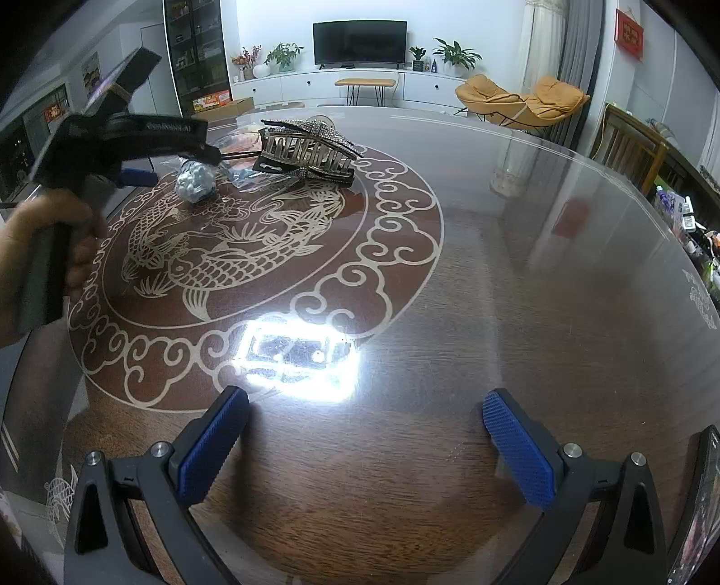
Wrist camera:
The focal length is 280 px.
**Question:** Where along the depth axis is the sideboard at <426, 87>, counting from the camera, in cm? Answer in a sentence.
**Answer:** The sideboard at <426, 87> has a depth from the camera of 195.9 centimeters.

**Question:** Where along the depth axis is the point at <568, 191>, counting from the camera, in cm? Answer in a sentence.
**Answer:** The point at <568, 191> has a depth from the camera of 24.5 centimeters.

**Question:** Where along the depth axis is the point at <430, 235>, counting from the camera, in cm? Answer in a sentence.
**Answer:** The point at <430, 235> has a depth from the camera of 16.9 centimeters.

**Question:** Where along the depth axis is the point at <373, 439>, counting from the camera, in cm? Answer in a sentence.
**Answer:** The point at <373, 439> has a depth from the camera of 9.4 centimeters.

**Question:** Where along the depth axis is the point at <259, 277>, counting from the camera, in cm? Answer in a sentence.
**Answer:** The point at <259, 277> has a depth from the camera of 14.7 centimeters.

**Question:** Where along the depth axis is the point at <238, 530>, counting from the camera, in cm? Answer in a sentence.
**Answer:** The point at <238, 530> has a depth from the camera of 6.7 centimeters.

